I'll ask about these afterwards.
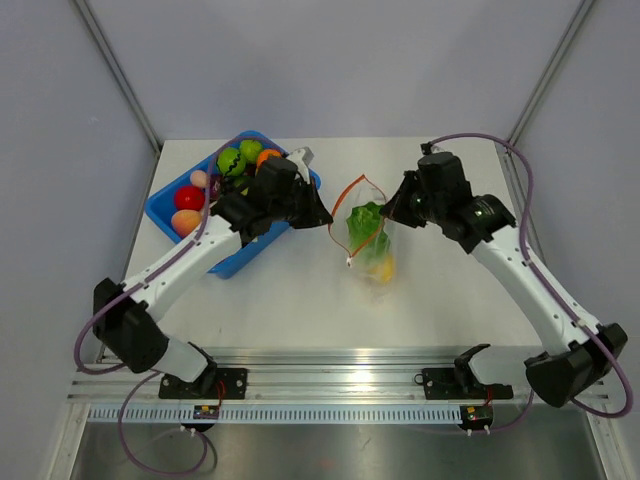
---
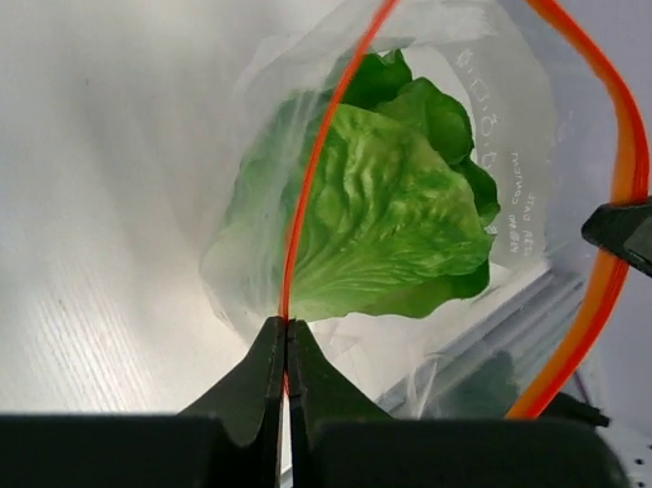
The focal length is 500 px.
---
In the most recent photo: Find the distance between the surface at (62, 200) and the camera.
Approximately 12.6 inches
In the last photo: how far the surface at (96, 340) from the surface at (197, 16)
Approximately 10.0 inches
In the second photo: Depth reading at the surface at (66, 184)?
Approximately 12.7 inches
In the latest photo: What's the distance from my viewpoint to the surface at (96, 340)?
Approximately 13.1 inches
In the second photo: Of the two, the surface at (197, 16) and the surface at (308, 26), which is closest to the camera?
The surface at (197, 16)
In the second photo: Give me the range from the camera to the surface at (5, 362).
Approximately 11.7 inches
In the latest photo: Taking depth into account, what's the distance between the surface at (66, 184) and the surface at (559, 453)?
Approximately 13.8 inches
